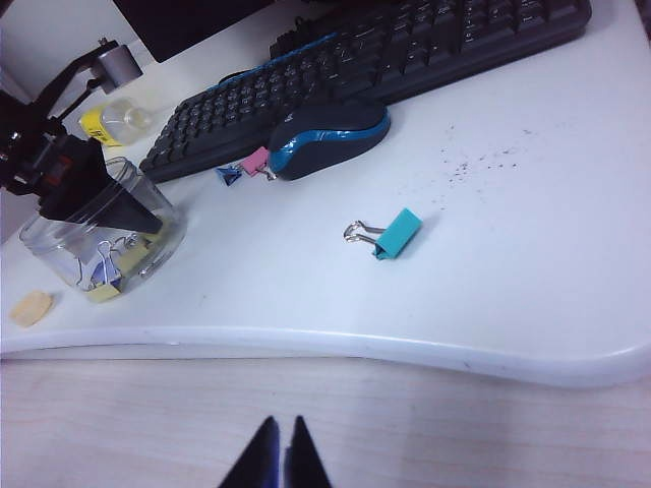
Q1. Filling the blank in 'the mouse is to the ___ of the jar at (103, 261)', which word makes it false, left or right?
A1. left

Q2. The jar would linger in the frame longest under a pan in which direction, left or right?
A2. left

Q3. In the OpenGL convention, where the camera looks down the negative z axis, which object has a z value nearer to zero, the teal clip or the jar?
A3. the teal clip

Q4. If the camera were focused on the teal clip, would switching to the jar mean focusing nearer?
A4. no

